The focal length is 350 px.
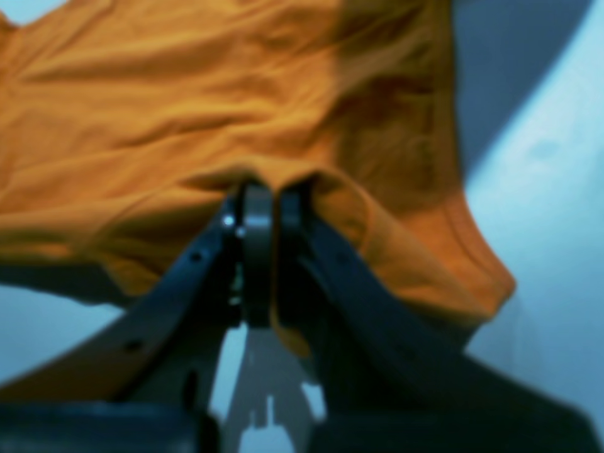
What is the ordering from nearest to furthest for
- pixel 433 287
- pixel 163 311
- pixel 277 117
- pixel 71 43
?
1. pixel 163 311
2. pixel 433 287
3. pixel 277 117
4. pixel 71 43

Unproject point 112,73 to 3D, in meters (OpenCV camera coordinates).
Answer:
(-0.148, -0.119, 0.254)

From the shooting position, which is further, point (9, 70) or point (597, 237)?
point (9, 70)

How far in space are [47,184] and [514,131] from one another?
0.297 m

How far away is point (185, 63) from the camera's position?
23.2 centimetres

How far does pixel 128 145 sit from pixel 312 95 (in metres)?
0.133

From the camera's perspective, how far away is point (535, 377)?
140 mm

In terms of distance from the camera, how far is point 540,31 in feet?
0.571

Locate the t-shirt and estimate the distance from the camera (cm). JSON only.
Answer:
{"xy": [148, 126], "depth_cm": 22.5}

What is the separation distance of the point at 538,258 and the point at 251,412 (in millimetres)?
144

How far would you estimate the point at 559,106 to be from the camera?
163 mm

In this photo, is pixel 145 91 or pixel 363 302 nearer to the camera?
pixel 363 302

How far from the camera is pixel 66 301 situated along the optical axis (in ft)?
0.729

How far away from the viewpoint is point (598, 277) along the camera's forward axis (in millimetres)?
142

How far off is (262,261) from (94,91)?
9.96 inches

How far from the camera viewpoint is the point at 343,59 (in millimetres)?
199

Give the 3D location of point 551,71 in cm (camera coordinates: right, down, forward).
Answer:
(11.3, -7.1, 16.8)

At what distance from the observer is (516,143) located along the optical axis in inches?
6.47
